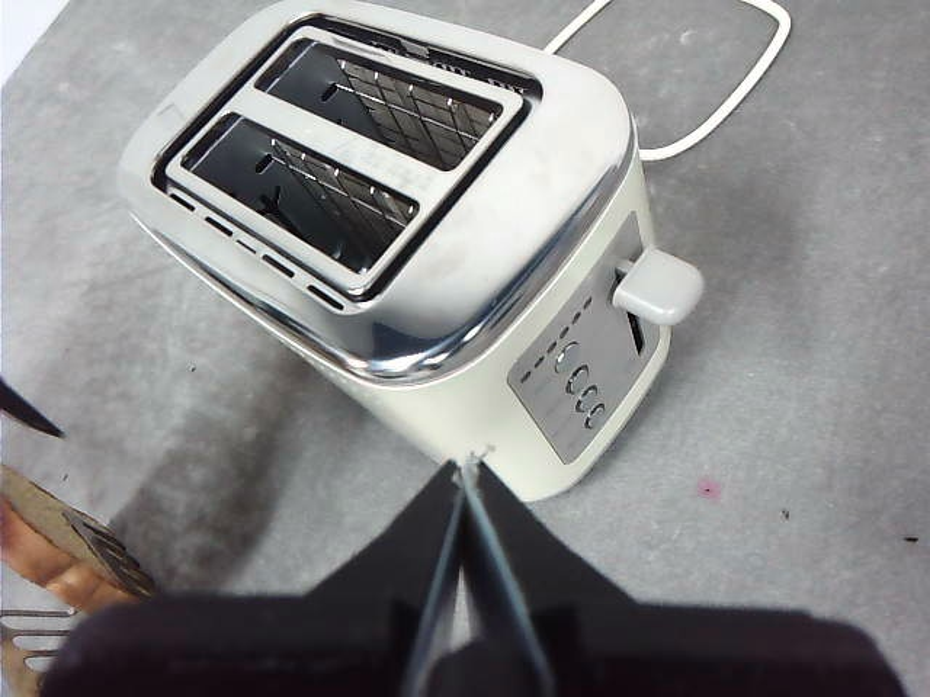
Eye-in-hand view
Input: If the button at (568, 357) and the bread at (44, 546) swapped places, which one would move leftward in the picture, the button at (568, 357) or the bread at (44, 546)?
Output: the button
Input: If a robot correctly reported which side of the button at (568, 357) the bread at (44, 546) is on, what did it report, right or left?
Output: left
